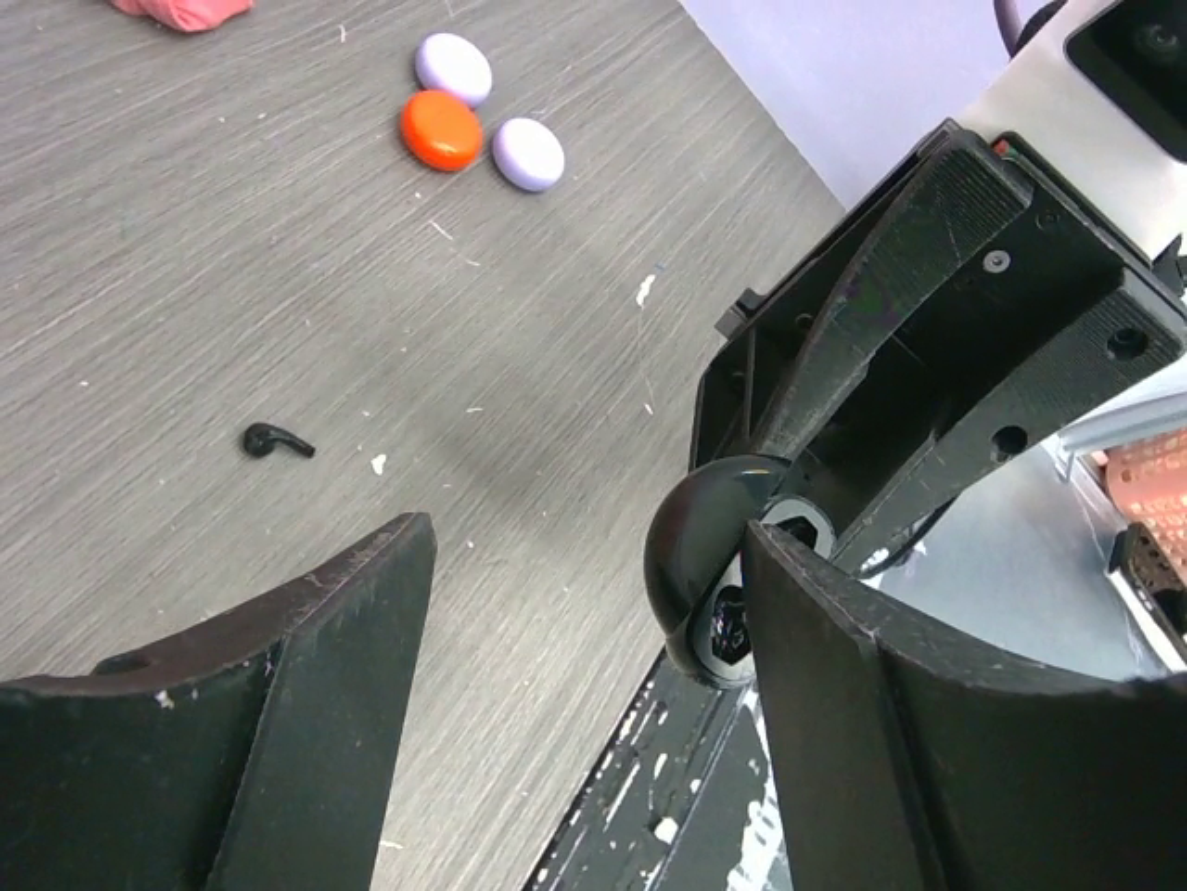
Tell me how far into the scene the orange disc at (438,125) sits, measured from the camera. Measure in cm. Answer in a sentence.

Looking through the camera, the orange disc at (438,125) is about 43.0 centimeters away.

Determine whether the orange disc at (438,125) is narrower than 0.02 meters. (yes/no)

No.

